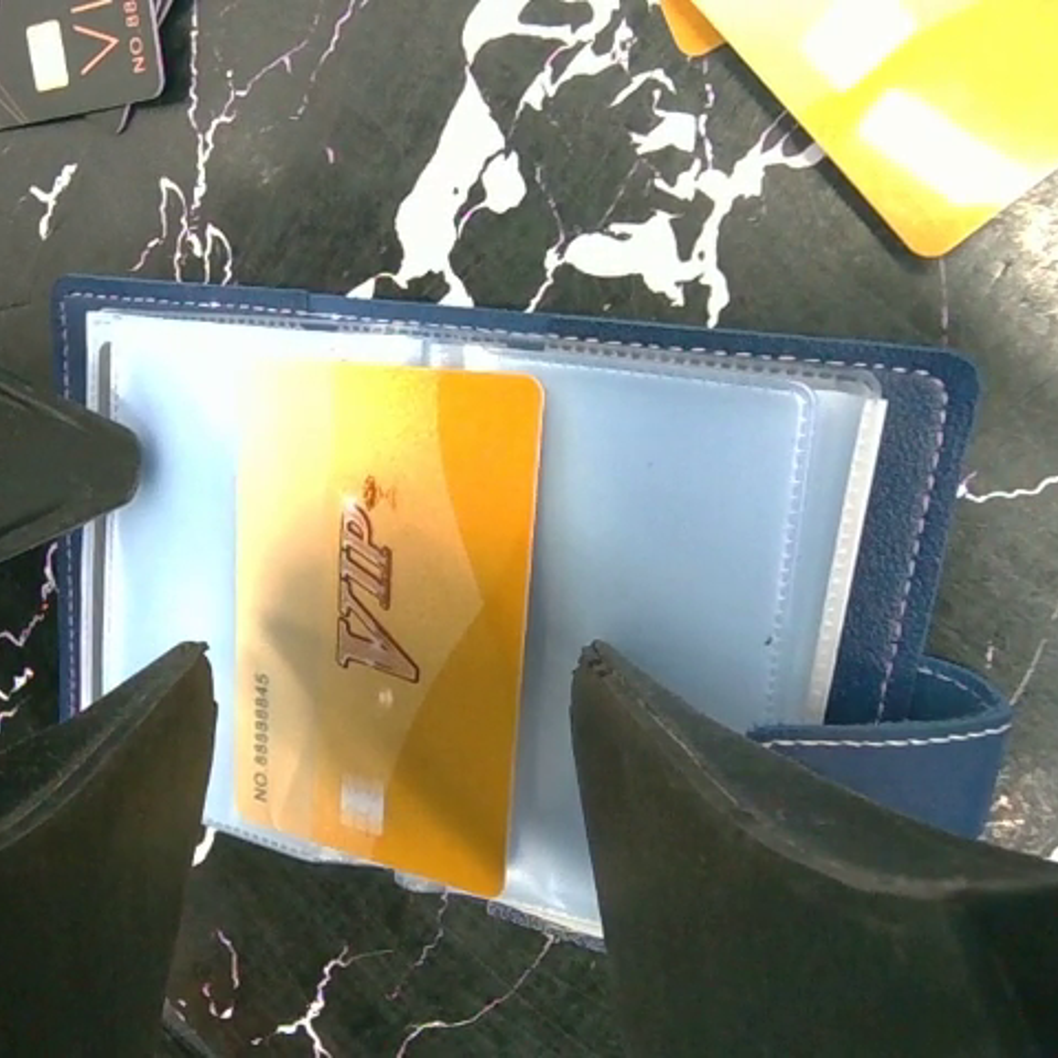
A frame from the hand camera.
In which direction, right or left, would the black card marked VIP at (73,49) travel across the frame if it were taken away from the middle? left
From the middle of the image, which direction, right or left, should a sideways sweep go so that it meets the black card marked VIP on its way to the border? left
